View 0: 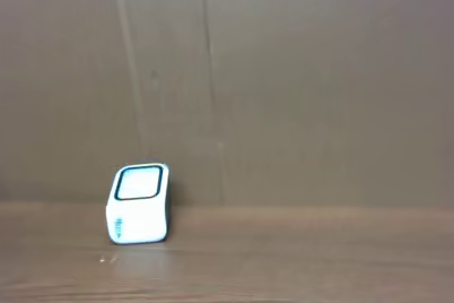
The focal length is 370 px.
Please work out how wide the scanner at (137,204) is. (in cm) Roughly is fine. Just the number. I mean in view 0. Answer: 9
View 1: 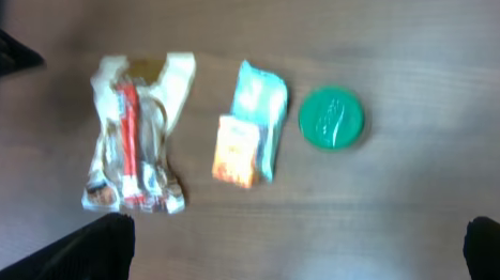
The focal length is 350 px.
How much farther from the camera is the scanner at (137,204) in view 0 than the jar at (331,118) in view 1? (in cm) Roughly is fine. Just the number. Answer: 21
